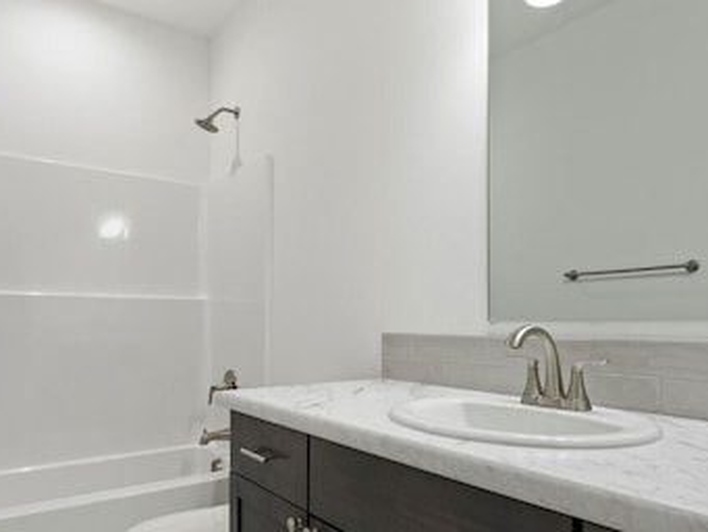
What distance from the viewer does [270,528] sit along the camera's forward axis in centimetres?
119

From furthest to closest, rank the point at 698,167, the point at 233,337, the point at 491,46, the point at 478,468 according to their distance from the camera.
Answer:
the point at 233,337
the point at 491,46
the point at 698,167
the point at 478,468

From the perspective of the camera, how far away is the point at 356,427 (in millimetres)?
906

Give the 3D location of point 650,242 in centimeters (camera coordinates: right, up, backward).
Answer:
(60, 5, -110)

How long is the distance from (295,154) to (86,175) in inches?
46.4

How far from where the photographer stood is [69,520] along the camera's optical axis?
1.97 m

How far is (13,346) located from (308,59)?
179 centimetres

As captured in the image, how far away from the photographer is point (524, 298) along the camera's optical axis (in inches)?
52.2

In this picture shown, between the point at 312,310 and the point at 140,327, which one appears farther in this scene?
the point at 140,327

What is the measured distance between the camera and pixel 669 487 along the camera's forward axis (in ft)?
1.84

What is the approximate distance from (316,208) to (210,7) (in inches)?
55.3

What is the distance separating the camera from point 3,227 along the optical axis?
2586 mm

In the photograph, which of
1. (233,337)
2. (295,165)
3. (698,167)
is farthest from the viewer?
(233,337)

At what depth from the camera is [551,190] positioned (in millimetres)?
1300

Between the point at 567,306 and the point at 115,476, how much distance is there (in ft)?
7.61

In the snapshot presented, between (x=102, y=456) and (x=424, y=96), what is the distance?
7.26 ft

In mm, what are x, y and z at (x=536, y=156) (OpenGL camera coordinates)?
(438, 255, -1340)

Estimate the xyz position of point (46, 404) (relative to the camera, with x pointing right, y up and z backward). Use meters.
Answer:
(-1.40, -0.64, -2.56)

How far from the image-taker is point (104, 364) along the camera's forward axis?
107 inches

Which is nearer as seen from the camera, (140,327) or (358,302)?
(358,302)

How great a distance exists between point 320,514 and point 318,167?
140 cm

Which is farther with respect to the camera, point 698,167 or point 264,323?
point 264,323

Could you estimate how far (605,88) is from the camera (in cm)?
122
